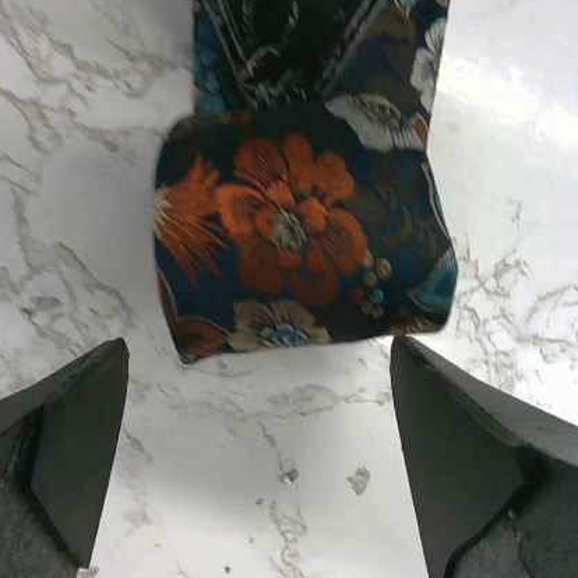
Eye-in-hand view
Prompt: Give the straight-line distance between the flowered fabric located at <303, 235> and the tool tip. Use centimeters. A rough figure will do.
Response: 5 centimeters

